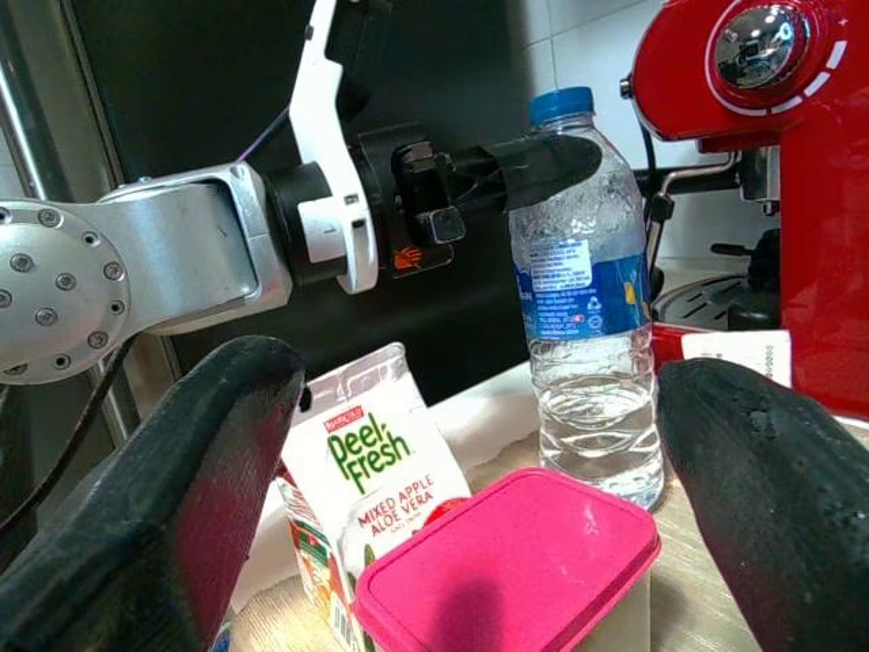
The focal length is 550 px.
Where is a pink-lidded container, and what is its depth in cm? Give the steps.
Location: (511, 563)
Endpoints: (376, 559), (655, 559)
Apparent span = 655 - 376 = 279 px
True span ≈ 9.6 cm
Distance = focal length × true span / apparent span = 550 × 9.6 / 279 = 18.9 cm
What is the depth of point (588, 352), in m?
0.258
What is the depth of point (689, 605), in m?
0.223
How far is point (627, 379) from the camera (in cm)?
26.3
